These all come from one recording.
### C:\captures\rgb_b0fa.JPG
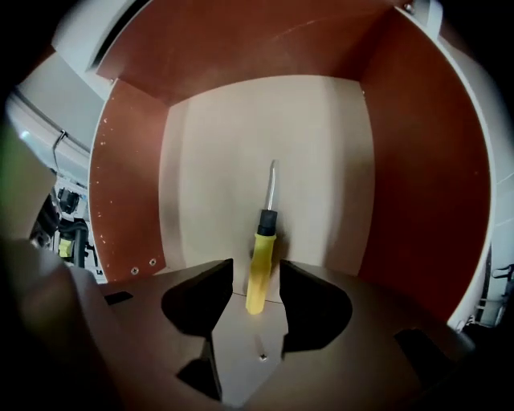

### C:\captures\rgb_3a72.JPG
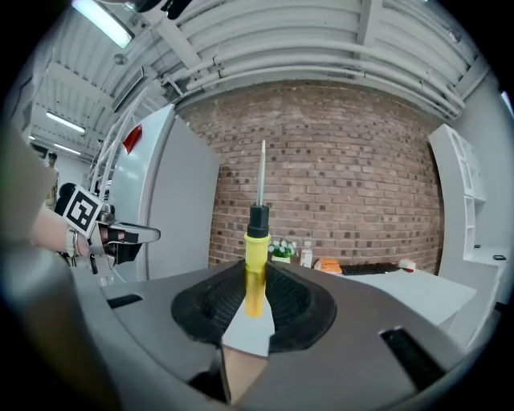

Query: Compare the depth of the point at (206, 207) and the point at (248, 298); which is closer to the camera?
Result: the point at (248, 298)
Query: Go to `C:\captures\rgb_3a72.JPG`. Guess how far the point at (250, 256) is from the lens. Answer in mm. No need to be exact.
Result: about 104 millimeters
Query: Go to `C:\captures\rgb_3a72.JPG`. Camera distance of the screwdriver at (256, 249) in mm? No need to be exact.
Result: about 103 millimeters
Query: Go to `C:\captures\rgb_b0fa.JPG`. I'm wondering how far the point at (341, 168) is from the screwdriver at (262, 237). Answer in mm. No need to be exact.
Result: about 98 millimeters
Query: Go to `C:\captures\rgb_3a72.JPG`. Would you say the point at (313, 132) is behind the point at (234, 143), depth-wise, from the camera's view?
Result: no
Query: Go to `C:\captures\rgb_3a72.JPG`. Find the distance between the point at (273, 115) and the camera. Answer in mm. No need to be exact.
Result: about 950 millimeters
